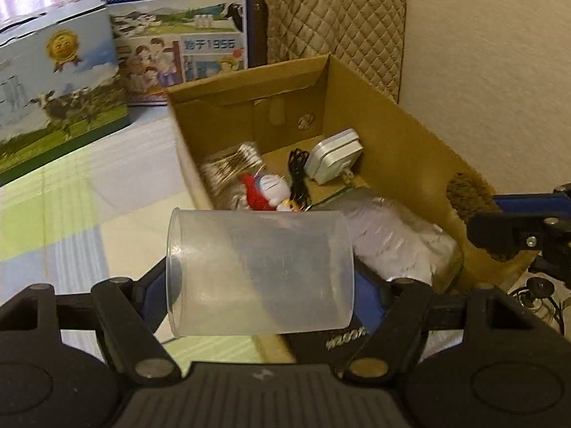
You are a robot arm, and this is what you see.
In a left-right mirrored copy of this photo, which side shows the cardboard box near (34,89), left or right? right
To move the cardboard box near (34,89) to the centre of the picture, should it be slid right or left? right
